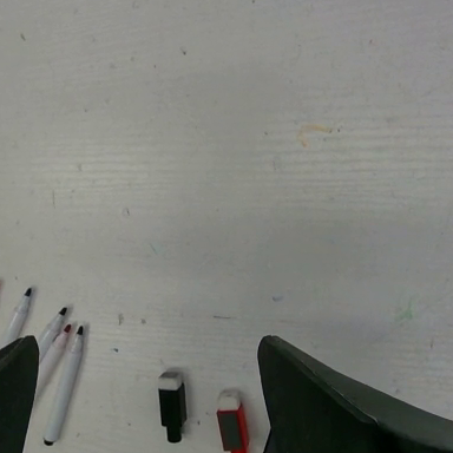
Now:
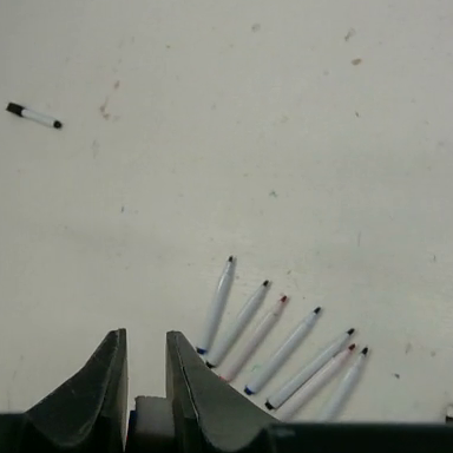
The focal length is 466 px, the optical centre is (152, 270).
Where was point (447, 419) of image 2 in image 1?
[159, 391]
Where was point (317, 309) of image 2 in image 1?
[29, 291]
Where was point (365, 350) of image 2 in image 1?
[80, 330]
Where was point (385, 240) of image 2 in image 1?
[78, 197]
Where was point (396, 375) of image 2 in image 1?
[115, 350]
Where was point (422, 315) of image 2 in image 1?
[127, 280]
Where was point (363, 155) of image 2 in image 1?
[39, 91]
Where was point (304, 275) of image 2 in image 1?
[11, 251]
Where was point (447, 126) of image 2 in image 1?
[115, 42]
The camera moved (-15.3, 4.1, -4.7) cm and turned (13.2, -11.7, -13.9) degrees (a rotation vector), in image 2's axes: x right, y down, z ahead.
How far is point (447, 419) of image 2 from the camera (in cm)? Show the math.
In image 1: (159, 391)
Lens distortion: too large to triangulate
Estimated depth ≈ 29.2 cm
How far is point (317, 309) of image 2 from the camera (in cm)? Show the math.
In image 1: (29, 291)
Lens distortion: small
Without the rotation = (29, 291) rotated by (-13.2, 11.7, 13.9) degrees = (110, 379)
Disparity in x = 110 − 317 = -207 px
Pixels from centre = 110 − 152 = -42 px
Depth = (focal length × move right − pixels from centre × move ahead) ÷ disparity = (466 × (-15.3) − (-42) × (-4.7)) ÷ (-207) = (-7129.8 − 197.4) ÷ (-207) = -7327.2 ÷ (-207) = 35.4 cm
